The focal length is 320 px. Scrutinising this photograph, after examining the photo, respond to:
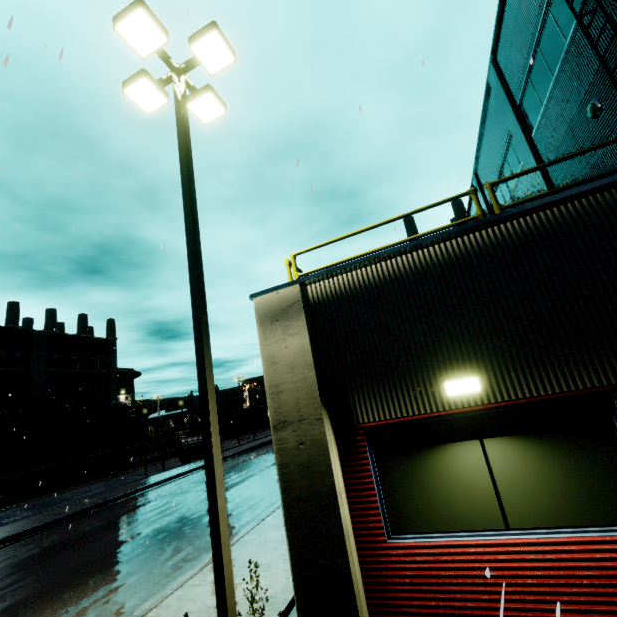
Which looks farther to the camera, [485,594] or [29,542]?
[29,542]

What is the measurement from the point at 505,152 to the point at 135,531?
861 inches

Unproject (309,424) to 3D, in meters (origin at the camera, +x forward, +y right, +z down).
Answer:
(4.92, 0.01, 1.80)

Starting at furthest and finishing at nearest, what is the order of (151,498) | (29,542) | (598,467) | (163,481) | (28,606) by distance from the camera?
(163,481), (151,498), (29,542), (28,606), (598,467)

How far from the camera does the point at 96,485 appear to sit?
2435 centimetres

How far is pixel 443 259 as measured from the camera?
4851mm

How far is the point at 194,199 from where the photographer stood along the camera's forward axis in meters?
5.86

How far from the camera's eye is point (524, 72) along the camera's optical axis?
11.3 metres

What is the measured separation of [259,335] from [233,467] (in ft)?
62.1

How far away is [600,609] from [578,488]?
1.20 m

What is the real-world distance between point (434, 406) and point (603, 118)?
9183mm

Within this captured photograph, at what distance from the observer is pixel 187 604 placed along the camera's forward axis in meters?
5.48

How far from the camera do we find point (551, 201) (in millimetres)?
4232

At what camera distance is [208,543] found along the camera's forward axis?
8.77 metres

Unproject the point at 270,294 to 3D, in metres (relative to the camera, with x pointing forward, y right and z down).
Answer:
(5.64, -0.67, -0.24)

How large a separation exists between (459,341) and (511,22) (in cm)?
1336

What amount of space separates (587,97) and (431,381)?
955 centimetres

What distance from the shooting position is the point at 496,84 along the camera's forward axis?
13.3m

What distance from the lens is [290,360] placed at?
17.2ft

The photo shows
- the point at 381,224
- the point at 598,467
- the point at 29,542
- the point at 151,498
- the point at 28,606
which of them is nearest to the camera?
the point at 598,467

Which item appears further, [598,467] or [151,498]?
[151,498]

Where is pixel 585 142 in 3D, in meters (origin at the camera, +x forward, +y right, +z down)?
(9.08, 7.87, -4.70)
